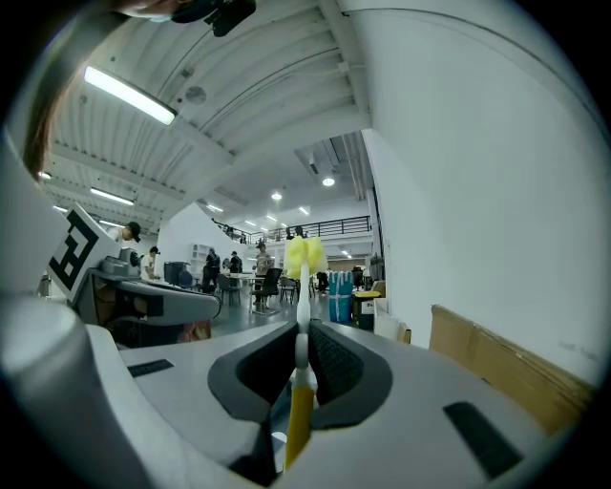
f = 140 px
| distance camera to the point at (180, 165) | 189 cm |
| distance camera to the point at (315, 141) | 146 cm |
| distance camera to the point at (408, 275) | 88 cm |
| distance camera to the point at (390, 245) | 162 cm |
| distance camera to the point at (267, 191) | 609 cm |
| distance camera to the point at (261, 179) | 557 cm |
